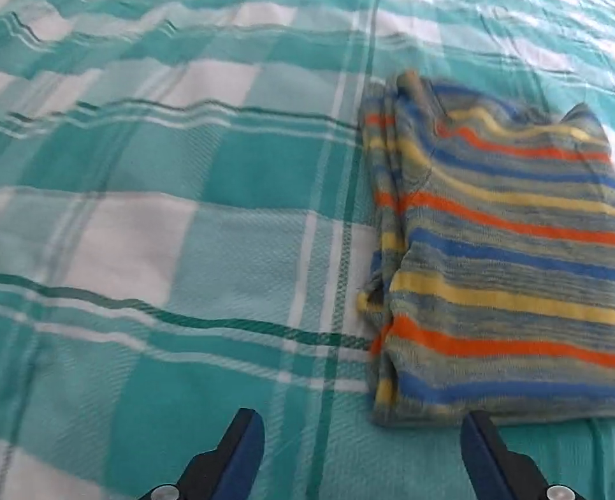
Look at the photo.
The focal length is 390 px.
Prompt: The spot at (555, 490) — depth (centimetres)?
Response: Around 6.0 cm.

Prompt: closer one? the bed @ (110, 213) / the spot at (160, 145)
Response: That's the bed @ (110, 213).

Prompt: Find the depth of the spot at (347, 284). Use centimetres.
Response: Its depth is about 18.1 cm.

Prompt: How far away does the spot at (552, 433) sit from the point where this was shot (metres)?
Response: The spot at (552, 433) sits about 0.135 m away.

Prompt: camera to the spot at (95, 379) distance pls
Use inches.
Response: Close to 5.9 in.

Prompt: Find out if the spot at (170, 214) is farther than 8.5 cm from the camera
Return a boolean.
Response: True

